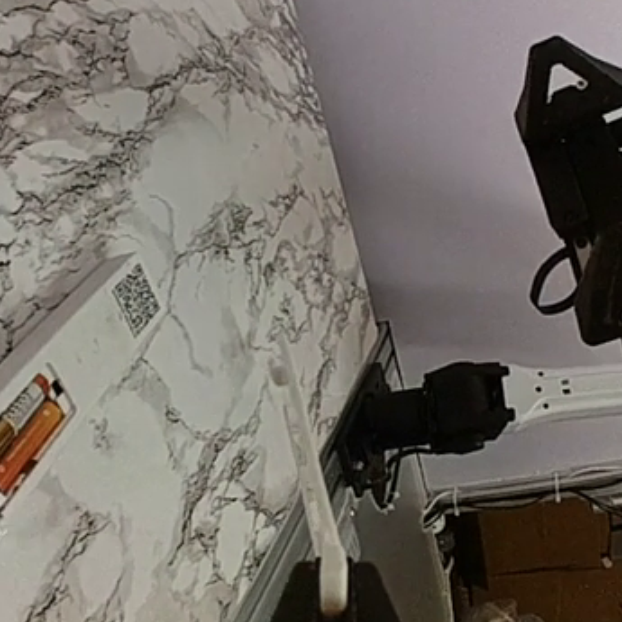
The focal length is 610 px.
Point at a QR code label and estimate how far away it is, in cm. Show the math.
Position in the image: (134, 294)
Edge pixels: (125, 276), (147, 324)
Size in the image = √((147 − 125)² + (324 − 276)²) = 53 px
Actual size ≈ 2.4 cm
Distance = focal length × actual size ÷ size in the image = 610 × 2.4 ÷ 53 = 27.6 cm
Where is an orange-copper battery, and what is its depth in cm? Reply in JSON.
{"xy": [38, 429], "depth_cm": 19.8}
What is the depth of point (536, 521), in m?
2.100
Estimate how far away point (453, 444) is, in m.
0.570
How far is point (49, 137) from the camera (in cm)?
26.0
